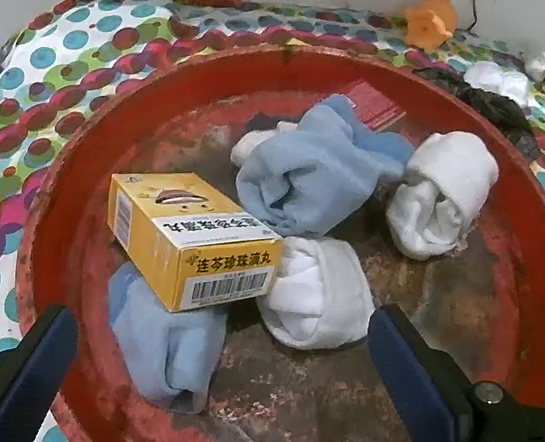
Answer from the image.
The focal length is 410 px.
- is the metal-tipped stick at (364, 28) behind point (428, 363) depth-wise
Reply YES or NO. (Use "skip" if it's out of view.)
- skip
- Distance of the blue sock at (168, 351) from camera < 10 centimeters? Reply YES or NO. (Use "skip" if it's out of view.)
- NO
- Can you see the flat red packet? Reply YES or NO.
- YES
- how far apart the white sock roll at (321, 294) and point (144, 311)
(Use "skip" if it's out of view.)
- About 7.7 centimeters
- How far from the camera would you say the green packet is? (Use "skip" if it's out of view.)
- skip
- Give me the range from the camera to point (276, 234).
- About 17.8 centimeters
- Point (67, 152) — depth?
- About 21.6 centimeters
